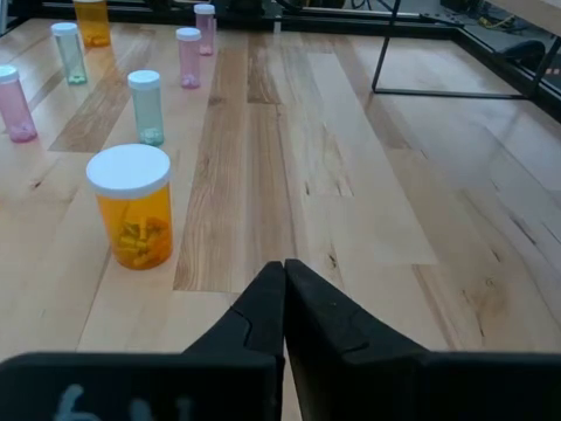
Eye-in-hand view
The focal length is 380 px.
If an ultrasonic sensor beside the lens pinged both, which echo would return first: the small pink bottle seen at (0, 75) or the white cap seen at (130, 168)?
=> The white cap
Would the small greenish bottle seen at (143, 77) get closer to the centre if the camera's view shifted right?
=> No
Between the claim that the small pink bottle seen at (0, 75) is further left than the small greenish bottle seen at (143, 77) and the claim that the small greenish bottle seen at (143, 77) is further left than the small pink bottle seen at (0, 75), which is correct, the second claim or the first claim?
=> The first claim
Poking the white cap seen at (130, 168) so it drifts away from the small pink bottle seen at (0, 75): left or right side, as the camera sees it?
=> Left
If you spun the picture half a turn, which of the small pink bottle seen at (0, 75) or the white cap seen at (130, 168) would sit higher in the frame?
=> The white cap
